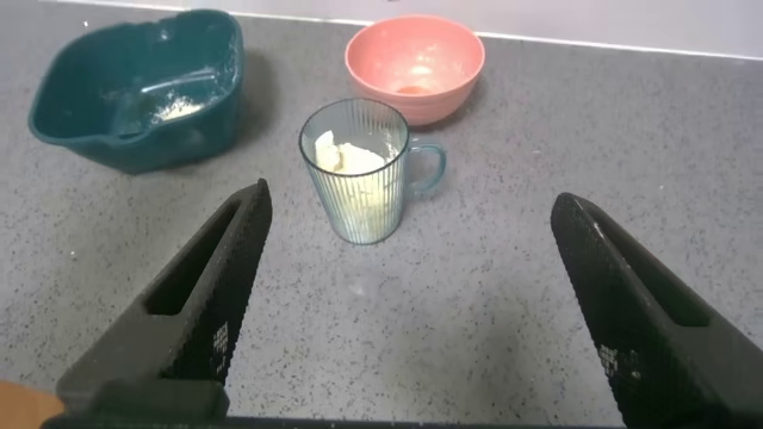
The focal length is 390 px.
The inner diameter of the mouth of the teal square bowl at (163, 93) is 20.4 cm.
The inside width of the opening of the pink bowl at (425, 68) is 13.7 cm.
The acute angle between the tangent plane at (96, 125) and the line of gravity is 22 degrees.
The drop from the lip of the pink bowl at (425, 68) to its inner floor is 6.3 cm.
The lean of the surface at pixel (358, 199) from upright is 4 degrees.
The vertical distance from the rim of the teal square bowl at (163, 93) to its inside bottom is 7.7 cm.
